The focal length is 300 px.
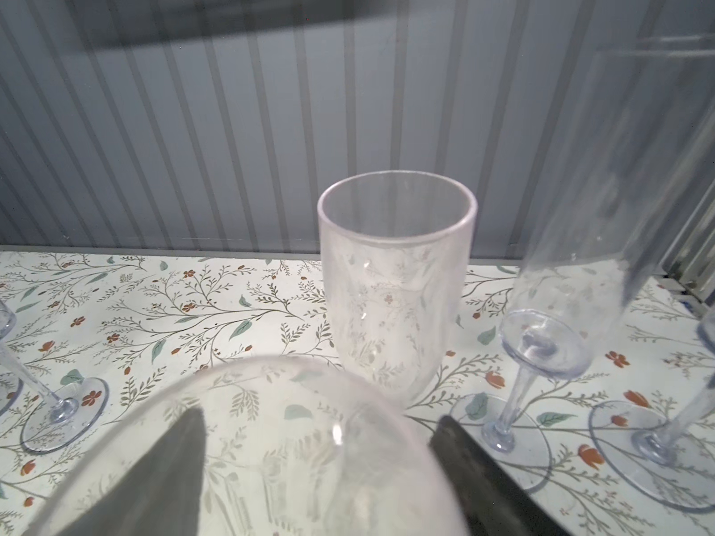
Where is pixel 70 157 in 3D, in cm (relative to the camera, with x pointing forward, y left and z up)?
(42.9, 46.8, 16.9)

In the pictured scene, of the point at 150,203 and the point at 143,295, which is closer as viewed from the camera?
the point at 143,295

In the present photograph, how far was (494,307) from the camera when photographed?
0.370 m

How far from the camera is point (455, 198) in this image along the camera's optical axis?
0.373 feet

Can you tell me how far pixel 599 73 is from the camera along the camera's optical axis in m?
0.112

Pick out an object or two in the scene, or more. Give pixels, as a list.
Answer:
- wider glass (394,287)
- clear wine glass (259,417)

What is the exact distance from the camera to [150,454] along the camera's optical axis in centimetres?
7.0

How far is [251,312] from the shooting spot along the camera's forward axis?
36.5cm

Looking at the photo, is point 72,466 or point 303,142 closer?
point 72,466

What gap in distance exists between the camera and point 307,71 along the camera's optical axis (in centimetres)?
34.8

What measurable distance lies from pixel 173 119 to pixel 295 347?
342 mm

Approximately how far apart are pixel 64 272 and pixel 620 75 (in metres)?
0.655

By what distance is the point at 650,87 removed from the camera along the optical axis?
0.103m

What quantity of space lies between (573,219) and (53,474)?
393 mm

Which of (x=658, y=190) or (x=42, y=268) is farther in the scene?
(x=42, y=268)

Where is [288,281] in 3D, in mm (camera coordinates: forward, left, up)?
(412, 100, -17)

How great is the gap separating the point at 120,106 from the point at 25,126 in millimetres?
187

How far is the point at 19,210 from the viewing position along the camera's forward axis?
19.52 inches
